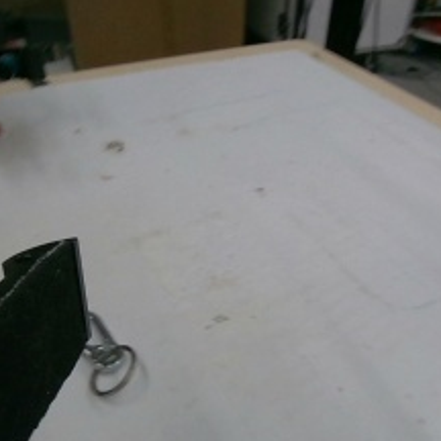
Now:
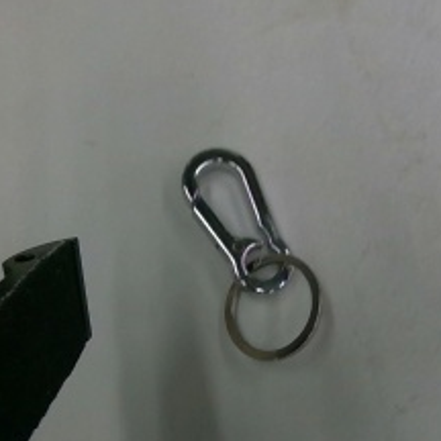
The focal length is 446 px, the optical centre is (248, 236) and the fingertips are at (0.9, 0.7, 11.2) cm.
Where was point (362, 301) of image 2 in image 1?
[162, 363]
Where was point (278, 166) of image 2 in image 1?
[112, 314]
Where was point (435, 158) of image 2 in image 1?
[190, 296]
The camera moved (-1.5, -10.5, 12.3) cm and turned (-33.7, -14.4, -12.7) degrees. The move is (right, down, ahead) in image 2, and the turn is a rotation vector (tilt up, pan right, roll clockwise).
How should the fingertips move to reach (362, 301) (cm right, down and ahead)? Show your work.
Same point in image 1: (162, 363)
Lens distortion: small
Corrected for the turn = (162, 363) rotated by (33.7, 14.4, 12.7) degrees = (281, 84)
Parallax in y = 84 − 301 = -217 px
Pixels from centre = 84 − 236 = -152 px
Depth = (focal length × move down − pixels from centre × move ahead) ÷ parallax = (446 × (-10.5) − (-152) × 12.3) ÷ (-217) = (-4683 − (-1869.6)) ÷ (-217) = -2813.4 ÷ (-217) = 13.0 cm
Right of the camera = (x − centre x) × depth ÷ focal length = (362 − 248) × 13.0 ÷ 446 = 3.3 cm
Down from the camera = (y − centre y) × depth ÷ focal length = (301 − 236) × 13.0 ÷ 446 = 1.9 cm
From the fingertips = (right, down, depth) − fingertips = (3.3, 1.9, 13.0) − (0.9, 0.7, 11.2) = (2.4, 1.2, 1.8) cm
Between the fingers? maybe
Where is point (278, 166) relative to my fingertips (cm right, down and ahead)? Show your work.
Same point in image 1: (112, 314)
Lens distortion: small
Corrected for the turn = (112, 314) rotated by (33.7, 14.4, 12.7) degrees = (240, 21)
Parallax in y = 21 − 166 = -145 px
Pixels from centre = 21 − 236 = -215 px
Depth = (focal length × move down − pixels from centre × move ahead) ÷ parallax = (446 × (-10.5) − (-215) × 12.3) ÷ (-145) = (-4683 − (-2644.5)) ÷ (-145) = -2038.5 ÷ (-145) = 14.1 cm
Right of the camera = (x − centre x) × depth ÷ focal length = (278 − 248) × 14.1 ÷ 446 = 0.9 cm
Down from the camera = (y − centre y) × depth ÷ focal length = (166 − 236) × 14.1 ÷ 446 = -2.2 cm
From the fingertips = (right, down, depth) − fingertips = (0.9, -2.2, 14.1) − (0.9, 0.7, 11.2) = (0.0, -2.9, 2.9) cm
Between the fingers? no
